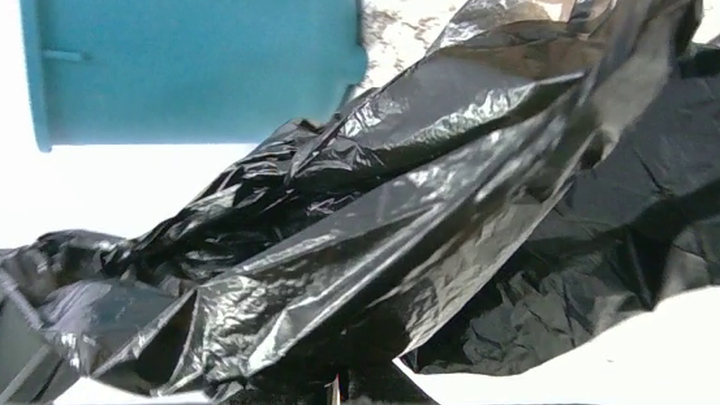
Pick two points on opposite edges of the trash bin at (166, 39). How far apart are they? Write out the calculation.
True size ≈ 26.9 cm
Edge pixels: (25, 43), (358, 29)
Size in pixels = √((358 - 25)² + (43 - 29)²) = 333 px
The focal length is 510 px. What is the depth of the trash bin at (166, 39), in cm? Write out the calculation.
Depth = focal length × true size / size in pixels = 510 × 26.9 / 333 = 41.2 cm
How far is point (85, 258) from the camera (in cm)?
15.1
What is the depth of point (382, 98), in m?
0.113
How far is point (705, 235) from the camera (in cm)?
20.8
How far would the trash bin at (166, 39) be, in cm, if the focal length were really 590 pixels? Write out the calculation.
Depth = focal length × true size / size in pixels = 590 × 26.9 / 333 = 47.7 cm
